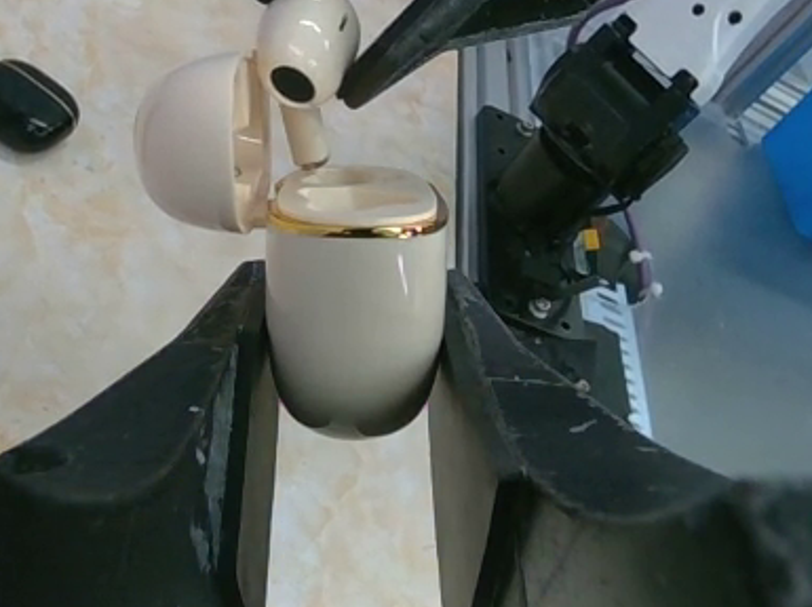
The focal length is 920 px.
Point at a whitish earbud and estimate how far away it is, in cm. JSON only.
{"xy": [306, 38], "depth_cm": 12.6}
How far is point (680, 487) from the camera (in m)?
0.066
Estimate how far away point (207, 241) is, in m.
0.481
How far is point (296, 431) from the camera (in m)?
0.430
